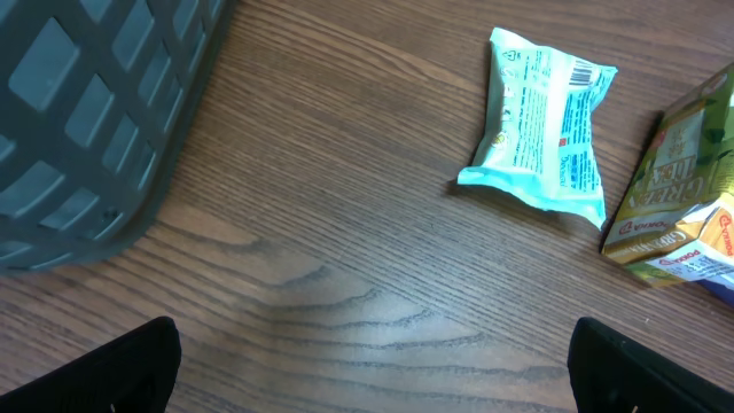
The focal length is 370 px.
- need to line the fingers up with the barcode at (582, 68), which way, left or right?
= right
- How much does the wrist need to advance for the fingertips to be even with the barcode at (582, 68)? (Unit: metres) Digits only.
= 0.188
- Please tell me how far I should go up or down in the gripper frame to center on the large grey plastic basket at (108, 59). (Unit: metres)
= 0.063 up
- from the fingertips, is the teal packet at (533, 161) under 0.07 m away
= No.
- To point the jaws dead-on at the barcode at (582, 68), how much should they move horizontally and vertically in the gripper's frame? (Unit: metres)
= 0.140 right and 0.048 up
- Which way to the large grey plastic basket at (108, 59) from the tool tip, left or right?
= left
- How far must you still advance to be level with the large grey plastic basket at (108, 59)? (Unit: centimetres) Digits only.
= 6.0
